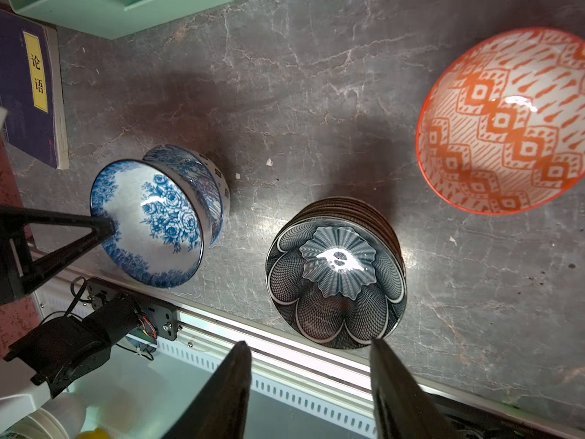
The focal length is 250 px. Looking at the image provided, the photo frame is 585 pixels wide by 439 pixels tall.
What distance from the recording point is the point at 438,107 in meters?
0.20

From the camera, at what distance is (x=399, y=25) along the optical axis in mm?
212

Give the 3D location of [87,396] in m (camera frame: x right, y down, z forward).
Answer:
(-0.524, 0.422, 0.673)

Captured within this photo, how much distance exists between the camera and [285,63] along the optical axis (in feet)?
0.84

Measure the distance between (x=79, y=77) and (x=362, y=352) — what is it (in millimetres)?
527

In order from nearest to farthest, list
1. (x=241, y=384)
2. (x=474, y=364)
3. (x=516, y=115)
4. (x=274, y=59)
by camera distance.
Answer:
1. (x=241, y=384)
2. (x=516, y=115)
3. (x=274, y=59)
4. (x=474, y=364)

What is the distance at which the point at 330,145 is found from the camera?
26.6cm

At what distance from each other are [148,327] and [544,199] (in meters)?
0.57

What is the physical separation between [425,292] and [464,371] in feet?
0.37

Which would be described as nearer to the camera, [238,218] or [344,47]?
[344,47]

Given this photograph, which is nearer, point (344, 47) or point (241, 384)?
point (241, 384)

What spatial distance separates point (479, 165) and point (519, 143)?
3.2 cm

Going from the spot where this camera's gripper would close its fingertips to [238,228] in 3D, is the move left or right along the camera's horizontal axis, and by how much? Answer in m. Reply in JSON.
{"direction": "left", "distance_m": 0.079}

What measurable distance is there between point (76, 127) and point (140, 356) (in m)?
0.41

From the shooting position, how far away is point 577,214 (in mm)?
209

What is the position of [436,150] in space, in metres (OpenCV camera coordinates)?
(0.130, -0.058, 0.214)

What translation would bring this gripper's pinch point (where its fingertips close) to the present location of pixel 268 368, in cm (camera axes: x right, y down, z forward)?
(-4.3, 17.6, 31.2)

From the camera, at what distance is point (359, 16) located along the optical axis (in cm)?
22.0

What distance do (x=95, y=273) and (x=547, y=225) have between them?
0.68m

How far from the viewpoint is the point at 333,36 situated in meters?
0.23

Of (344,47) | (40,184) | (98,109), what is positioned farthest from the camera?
(40,184)

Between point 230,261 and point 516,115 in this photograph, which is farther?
point 230,261

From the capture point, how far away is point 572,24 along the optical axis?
0.17 m

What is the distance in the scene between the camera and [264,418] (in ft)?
1.50

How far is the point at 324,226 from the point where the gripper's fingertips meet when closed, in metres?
0.14

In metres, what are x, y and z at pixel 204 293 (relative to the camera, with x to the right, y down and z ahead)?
(-0.140, 0.111, 0.408)

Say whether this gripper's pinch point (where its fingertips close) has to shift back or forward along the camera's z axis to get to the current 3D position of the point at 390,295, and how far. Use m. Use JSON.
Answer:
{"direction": "forward", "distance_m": 0.104}
